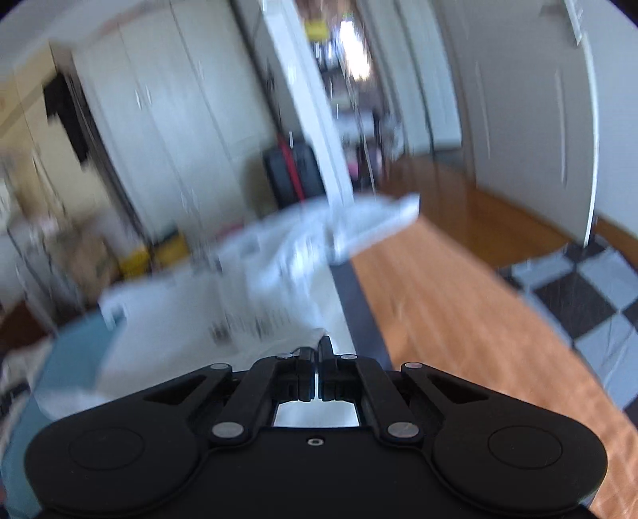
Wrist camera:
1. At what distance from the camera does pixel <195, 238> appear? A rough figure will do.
about 1.8 meters
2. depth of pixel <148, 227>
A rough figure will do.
about 1.7 meters
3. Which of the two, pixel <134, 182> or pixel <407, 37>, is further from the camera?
pixel <407, 37>
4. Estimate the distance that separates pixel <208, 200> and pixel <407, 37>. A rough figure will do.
about 2.1 meters
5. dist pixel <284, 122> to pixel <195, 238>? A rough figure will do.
about 0.9 meters
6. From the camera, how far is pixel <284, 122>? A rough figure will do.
about 1.6 meters
